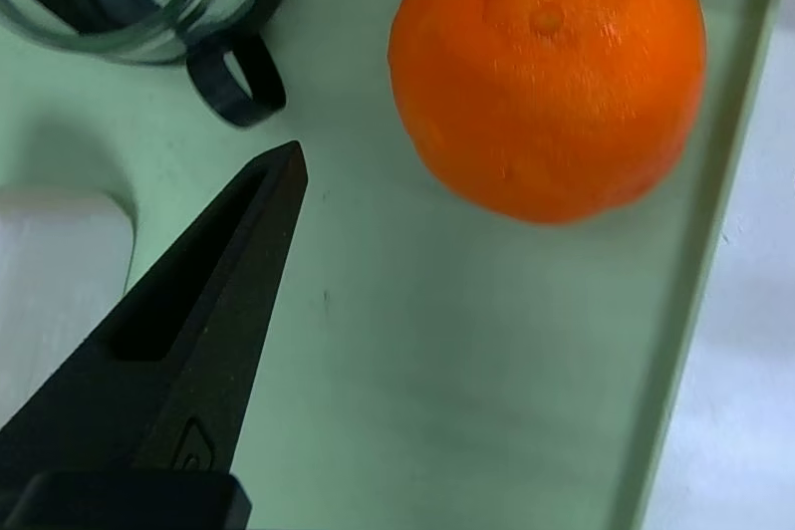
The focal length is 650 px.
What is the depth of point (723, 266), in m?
0.199
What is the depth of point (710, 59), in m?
0.194
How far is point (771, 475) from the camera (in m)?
0.200
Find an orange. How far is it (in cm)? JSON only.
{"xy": [550, 52], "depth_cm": 12.5}
